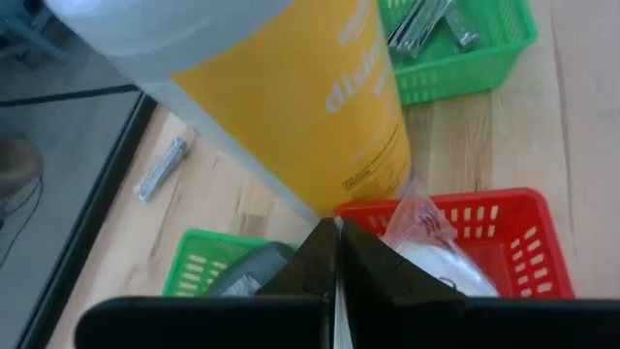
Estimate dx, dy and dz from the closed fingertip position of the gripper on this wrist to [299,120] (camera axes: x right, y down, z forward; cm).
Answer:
(-1.5, -4.2, 1.6)

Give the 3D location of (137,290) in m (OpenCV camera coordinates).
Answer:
(-0.173, 0.112, 0.308)

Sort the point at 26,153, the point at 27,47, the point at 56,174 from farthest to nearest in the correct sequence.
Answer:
1. the point at 27,47
2. the point at 26,153
3. the point at 56,174

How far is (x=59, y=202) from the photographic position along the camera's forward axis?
6.521ft

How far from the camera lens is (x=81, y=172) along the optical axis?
2032 mm

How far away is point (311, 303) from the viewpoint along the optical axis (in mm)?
34

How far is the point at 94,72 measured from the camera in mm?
2582

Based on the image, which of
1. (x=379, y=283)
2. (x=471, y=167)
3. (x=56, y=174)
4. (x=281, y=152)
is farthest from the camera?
(x=56, y=174)

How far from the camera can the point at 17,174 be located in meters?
2.366

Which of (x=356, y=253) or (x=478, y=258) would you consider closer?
(x=356, y=253)

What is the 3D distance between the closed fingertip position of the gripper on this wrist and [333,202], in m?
0.084

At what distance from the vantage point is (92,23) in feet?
0.278

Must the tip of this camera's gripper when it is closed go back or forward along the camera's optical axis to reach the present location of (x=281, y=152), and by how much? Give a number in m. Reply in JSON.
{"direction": "forward", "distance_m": 0.031}

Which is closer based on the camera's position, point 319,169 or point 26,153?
point 319,169

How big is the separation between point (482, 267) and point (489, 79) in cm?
13.8

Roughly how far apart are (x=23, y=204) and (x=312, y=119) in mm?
2861

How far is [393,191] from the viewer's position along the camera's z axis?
221mm

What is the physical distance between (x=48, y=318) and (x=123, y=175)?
16.9 centimetres

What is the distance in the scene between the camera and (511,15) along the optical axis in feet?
0.731

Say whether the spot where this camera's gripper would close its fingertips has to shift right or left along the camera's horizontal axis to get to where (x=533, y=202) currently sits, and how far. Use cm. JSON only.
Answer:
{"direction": "right", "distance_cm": 10.3}

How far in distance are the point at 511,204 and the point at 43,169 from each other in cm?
292.4

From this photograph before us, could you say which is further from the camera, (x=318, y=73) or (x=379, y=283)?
(x=318, y=73)

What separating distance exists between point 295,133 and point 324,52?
3.6 centimetres

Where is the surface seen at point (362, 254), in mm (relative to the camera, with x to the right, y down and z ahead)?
(12, 19, 76)

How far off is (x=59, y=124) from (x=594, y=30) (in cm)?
311.6

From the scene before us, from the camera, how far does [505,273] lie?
0.196m

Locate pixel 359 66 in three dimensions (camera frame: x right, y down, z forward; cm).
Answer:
(1.9, -4.4, 12.4)
